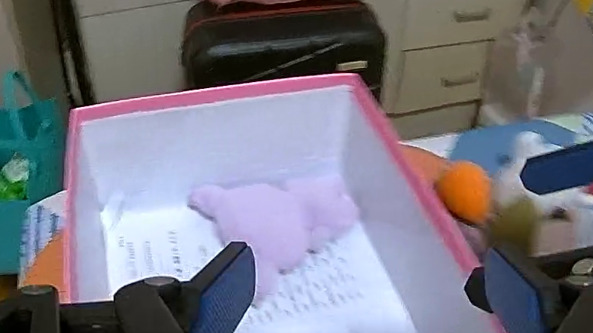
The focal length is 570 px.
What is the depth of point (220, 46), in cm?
90.1
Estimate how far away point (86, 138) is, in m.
0.358
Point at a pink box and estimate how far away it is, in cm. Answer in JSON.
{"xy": [372, 325], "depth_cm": 36.4}
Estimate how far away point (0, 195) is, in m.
0.857
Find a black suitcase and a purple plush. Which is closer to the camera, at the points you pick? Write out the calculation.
Black suitcase: pixel (234, 43), depth ≈ 91.0 cm
Purple plush: pixel (297, 220), depth ≈ 39.6 cm
Comparison: 39.6 < 91.0
Closer to the camera: purple plush
